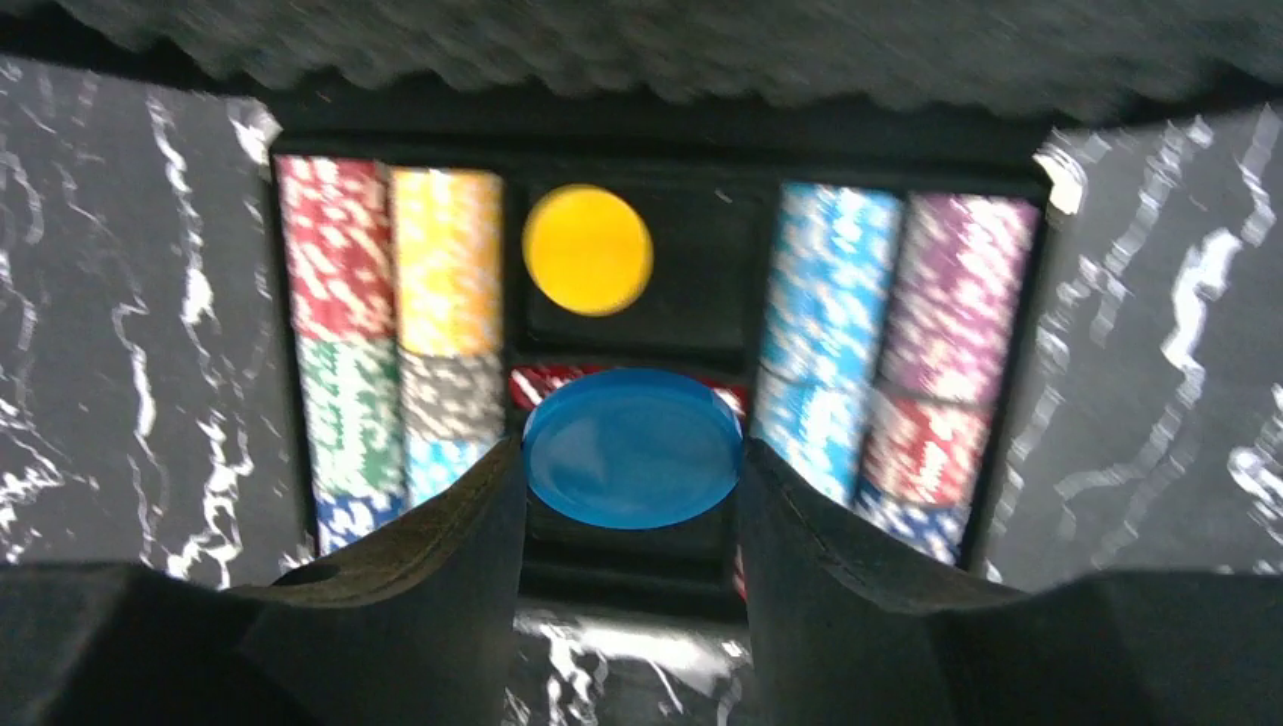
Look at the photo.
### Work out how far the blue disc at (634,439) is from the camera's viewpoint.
The camera is 0.141 meters from the blue disc at (634,439).

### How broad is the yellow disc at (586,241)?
Best guess: 0.052 meters.

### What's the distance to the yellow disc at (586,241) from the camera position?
I'd say 0.261 meters.

